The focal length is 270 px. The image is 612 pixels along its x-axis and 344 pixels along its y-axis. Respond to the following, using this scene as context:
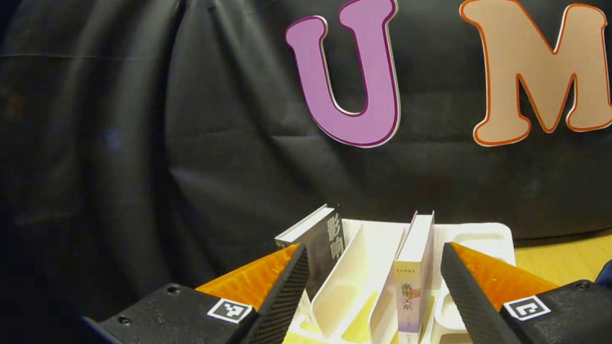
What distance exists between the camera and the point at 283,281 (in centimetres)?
11.5

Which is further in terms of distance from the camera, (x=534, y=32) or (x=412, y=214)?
(x=412, y=214)

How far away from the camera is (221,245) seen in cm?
70.4

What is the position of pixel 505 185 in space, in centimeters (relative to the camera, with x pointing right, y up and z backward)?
(38.7, -4.7, -40.9)

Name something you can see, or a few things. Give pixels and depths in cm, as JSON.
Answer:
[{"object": "white bookshelf", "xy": [480, 236], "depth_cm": 34.9}]

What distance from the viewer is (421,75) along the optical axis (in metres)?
0.41

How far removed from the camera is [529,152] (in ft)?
1.18

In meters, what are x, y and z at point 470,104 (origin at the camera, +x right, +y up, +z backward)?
(0.290, 0.131, -0.384)

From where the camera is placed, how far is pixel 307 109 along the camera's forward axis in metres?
0.56

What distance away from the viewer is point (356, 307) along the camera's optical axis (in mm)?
436

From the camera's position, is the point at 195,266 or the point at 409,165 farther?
the point at 195,266

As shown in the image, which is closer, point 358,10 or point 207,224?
point 358,10

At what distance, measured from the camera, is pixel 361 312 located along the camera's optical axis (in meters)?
0.42

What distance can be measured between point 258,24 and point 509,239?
0.73m

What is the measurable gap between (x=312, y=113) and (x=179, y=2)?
21.16 inches

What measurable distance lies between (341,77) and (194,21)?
0.45 metres

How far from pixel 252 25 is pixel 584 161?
853 millimetres

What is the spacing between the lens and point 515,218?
16.92 inches
